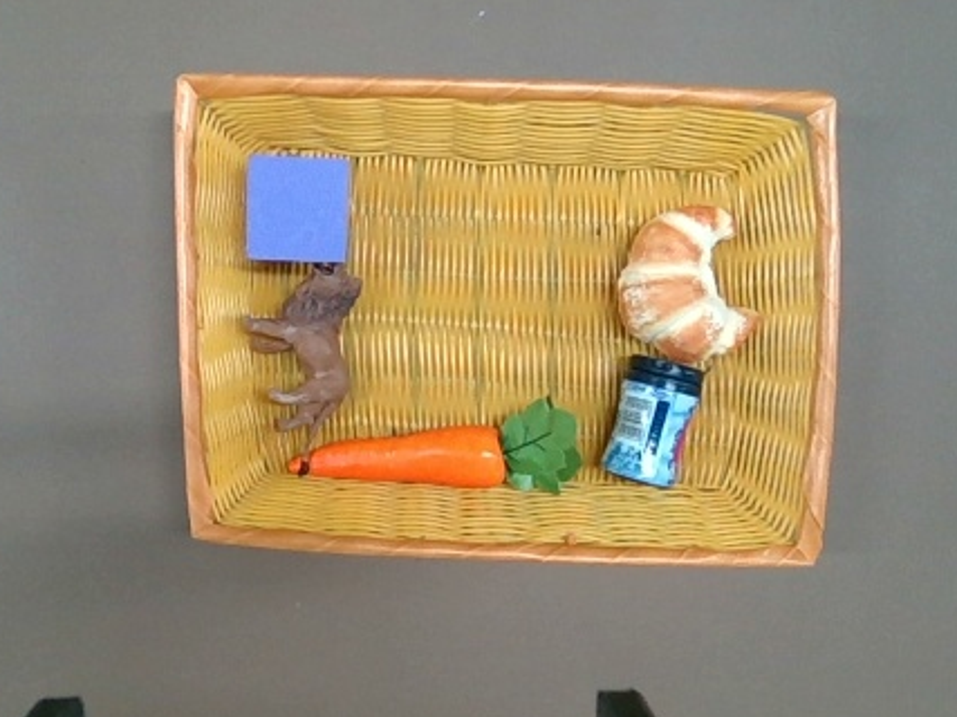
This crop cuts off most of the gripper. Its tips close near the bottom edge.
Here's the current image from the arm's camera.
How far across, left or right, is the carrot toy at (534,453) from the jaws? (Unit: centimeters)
10.0 centimeters right
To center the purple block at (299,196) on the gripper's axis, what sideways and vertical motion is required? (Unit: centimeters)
4.6 centimeters left, 13.3 centimeters up
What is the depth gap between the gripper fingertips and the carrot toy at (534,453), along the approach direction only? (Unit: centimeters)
approx. 39.3 centimeters
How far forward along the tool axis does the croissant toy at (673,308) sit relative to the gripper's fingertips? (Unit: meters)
approx. 0.377 meters
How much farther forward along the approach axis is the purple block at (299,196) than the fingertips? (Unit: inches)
approx. 14.3 inches
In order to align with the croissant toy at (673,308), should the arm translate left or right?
right
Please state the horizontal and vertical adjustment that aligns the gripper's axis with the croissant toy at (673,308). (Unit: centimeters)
18.1 centimeters right, 6.8 centimeters up
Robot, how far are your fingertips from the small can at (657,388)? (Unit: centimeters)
approx. 41.8 centimeters
